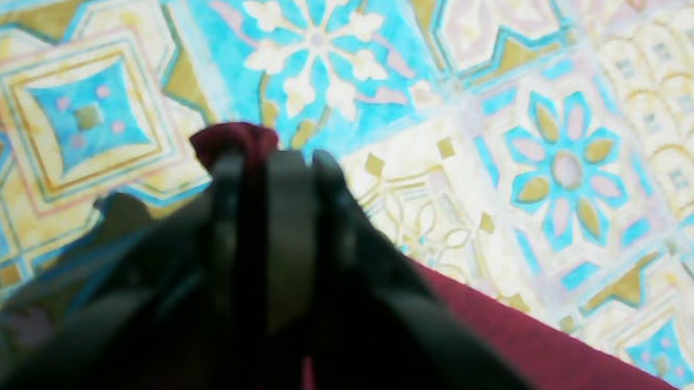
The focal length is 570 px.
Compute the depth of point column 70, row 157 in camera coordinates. About 0.171 metres
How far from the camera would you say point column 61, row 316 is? About 0.158 metres
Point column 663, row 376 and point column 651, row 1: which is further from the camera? Point column 651, row 1
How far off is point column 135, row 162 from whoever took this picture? About 0.179 metres
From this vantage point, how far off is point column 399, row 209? About 0.216 metres
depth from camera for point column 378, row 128 About 0.221 metres
